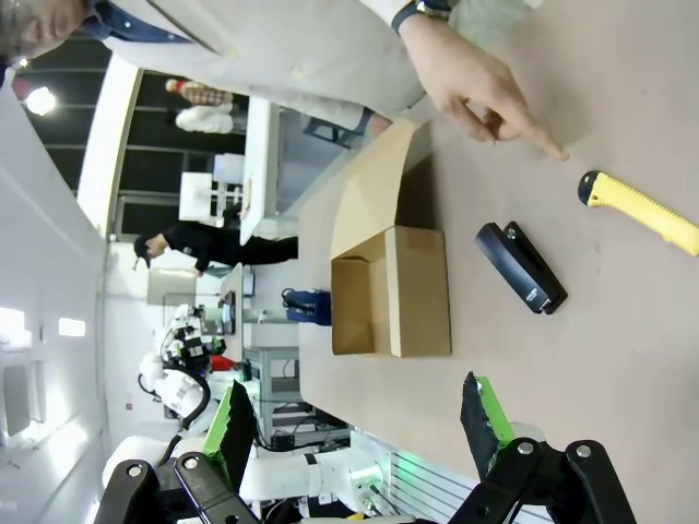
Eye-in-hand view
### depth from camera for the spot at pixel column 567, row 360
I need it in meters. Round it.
0.37 meters

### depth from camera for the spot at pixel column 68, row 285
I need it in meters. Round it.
3.64 meters

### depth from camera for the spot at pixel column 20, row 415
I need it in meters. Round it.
2.07 meters

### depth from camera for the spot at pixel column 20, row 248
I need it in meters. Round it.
2.34 meters

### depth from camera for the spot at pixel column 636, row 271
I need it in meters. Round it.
0.30 meters

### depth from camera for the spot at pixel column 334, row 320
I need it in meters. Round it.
0.72 meters

